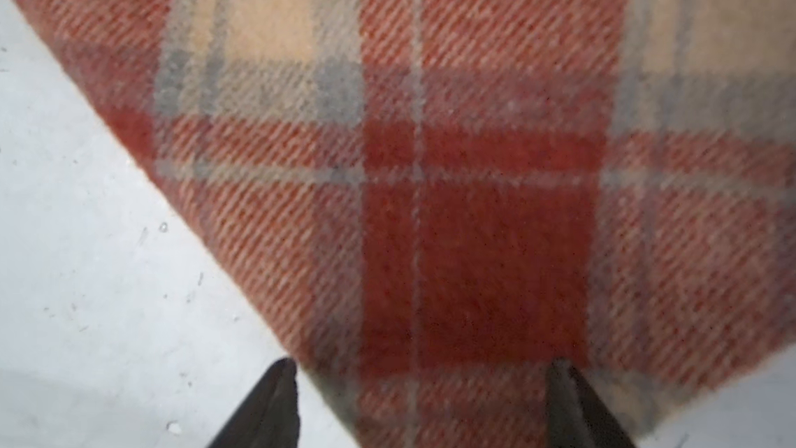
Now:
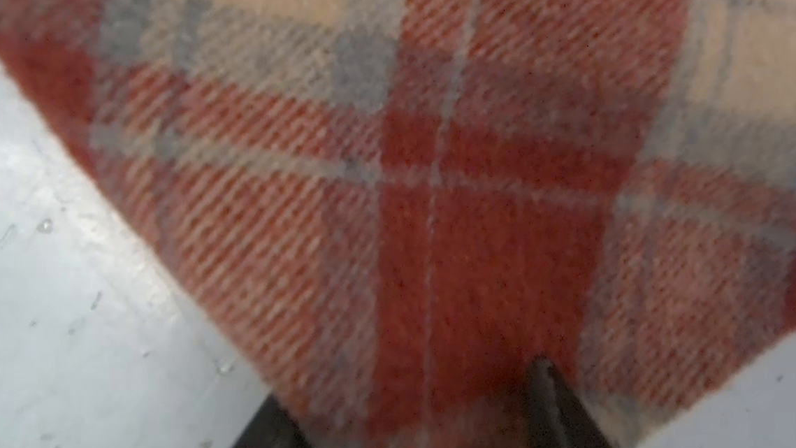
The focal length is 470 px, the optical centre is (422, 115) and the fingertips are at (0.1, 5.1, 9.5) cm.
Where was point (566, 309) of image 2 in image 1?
[567, 286]
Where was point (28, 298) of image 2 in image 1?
[160, 277]
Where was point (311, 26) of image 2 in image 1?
[295, 64]
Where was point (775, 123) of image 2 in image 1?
[766, 78]
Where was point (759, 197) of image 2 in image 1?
[774, 158]
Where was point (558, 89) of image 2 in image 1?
[508, 82]
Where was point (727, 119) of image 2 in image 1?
[704, 82]
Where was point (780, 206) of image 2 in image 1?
out of view
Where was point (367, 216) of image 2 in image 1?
[351, 211]
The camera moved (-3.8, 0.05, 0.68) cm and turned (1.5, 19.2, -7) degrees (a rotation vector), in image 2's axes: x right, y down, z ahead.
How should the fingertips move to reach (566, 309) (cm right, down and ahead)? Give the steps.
Match in image 1: (567, 286)
Lens distortion: small
With the camera's turn undone = (567, 286) rotated by (-1.5, -19.2, 7) degrees = (384, 300)
Shift in x = 384 − 566 = -182 px
Pixels from centre = 384 − 422 = -38 px
Depth = (focal length × move right − pixels from centre × move ahead) / shift = (470 × (-3.8) − (-38) × 0.68) / (-182) = (-1786 − (-25.84)) / (-182) = -1760.16 / (-182) = 9.7 cm
Right of the camera ≈ 3.0 cm
Down from the camera ≈ 3.7 cm
From the fingertips = (right, down, depth) − fingertips = (3.0, 3.7, 9.7) − (0.1, 5.1, 9.5) = (2.9, -1.4, 0.2) cm
Would closing now pinch that exact spot? maybe
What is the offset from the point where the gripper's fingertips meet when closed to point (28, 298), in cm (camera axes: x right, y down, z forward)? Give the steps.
Match in image 1: (160, 277)
Lens distortion: small
With the camera's turn undone = (160, 277) rotated by (-1.5, -19.2, 7) degrees = (-140, 290)
Shift in x = -140 − 28 = -168 px
Pixels from centre = -140 − 422 = -562 px
Depth = (focal length × move right − pixels from centre × move ahead) / shift = (470 × (-3.8) − (-562) × 0.68) / (-168) = (-1786 − (-382.16)) / (-168) = -1403.84 / (-168) = 8.4 cm
Right of the camera ≈ -7.0 cm
Down from the camera ≈ 3.0 cm
From the fingertips = (right, down, depth) − fingertips = (-7.0, 3.0, 8.4) − (0.1, 5.1, 9.5) = (-7.1, -2.1, -1.1) cm
Would closing now pinch that exact spot? no
